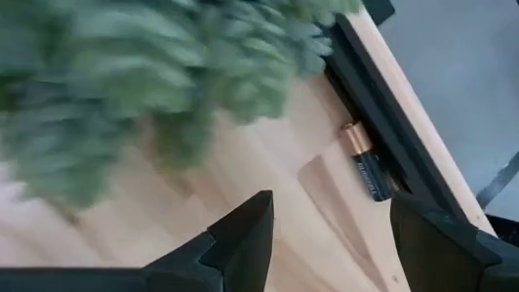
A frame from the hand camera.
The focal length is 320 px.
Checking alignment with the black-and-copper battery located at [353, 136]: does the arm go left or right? From the hand's current position, the black-and-copper battery located at [353, 136] is to the right.
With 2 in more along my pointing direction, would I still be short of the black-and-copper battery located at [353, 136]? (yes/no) yes
